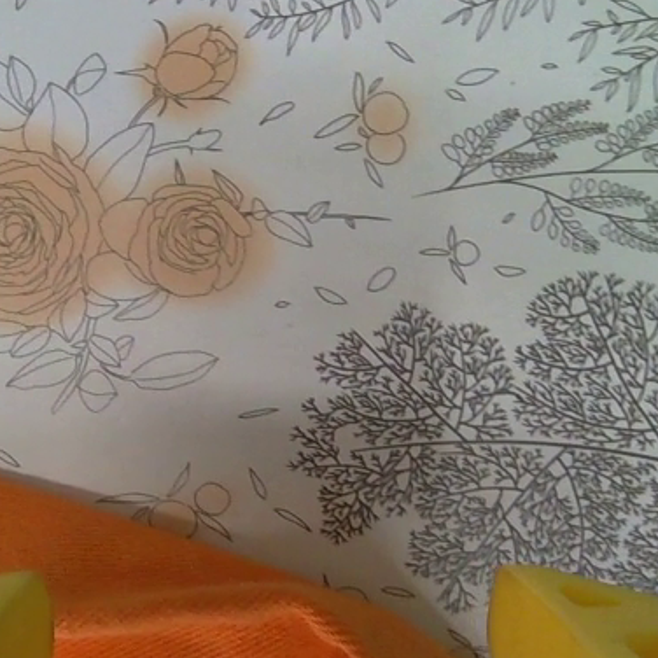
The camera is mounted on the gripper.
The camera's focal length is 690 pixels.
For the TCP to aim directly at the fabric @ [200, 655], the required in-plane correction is 0.5 in to the left and 1.7 in down.
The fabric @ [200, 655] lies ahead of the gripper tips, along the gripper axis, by 1.1 in.
